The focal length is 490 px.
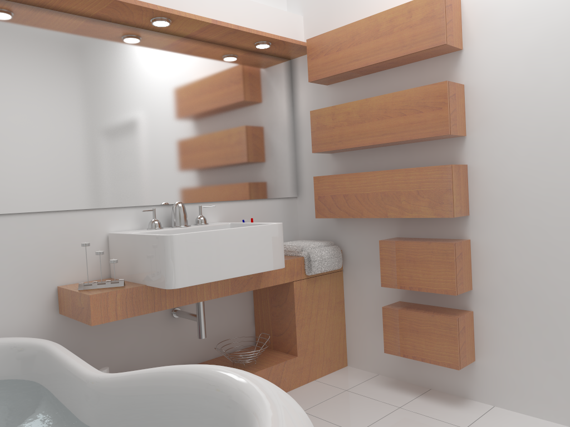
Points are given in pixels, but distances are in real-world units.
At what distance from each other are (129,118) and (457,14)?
64.6 inches

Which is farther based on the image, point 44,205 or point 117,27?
point 117,27

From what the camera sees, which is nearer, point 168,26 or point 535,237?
point 535,237

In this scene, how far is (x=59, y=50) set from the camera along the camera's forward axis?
2.19 m

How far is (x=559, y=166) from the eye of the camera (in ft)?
6.81

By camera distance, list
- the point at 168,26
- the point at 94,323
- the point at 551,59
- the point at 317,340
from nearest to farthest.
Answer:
the point at 94,323, the point at 551,59, the point at 168,26, the point at 317,340

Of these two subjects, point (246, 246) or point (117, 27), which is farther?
point (117, 27)

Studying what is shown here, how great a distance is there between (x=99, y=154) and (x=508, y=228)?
6.29 feet

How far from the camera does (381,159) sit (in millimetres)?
2724

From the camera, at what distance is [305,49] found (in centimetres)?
297

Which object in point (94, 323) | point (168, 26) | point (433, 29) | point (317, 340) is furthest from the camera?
point (317, 340)

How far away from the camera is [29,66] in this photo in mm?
2108

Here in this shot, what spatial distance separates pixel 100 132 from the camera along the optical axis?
232cm

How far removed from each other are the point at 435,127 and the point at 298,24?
1237 millimetres

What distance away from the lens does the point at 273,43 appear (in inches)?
111

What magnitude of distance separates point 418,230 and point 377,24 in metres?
1.08

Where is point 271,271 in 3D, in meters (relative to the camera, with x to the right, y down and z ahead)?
(-0.07, 0.30, 2.58)

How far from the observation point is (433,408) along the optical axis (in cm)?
236

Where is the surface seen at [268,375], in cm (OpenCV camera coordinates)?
(-9, 84, 255)

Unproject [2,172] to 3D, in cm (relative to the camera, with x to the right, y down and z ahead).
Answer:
(-116, -17, 203)

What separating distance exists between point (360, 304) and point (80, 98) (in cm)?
185

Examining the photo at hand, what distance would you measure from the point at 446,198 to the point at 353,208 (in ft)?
1.81

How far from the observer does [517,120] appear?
7.18 ft
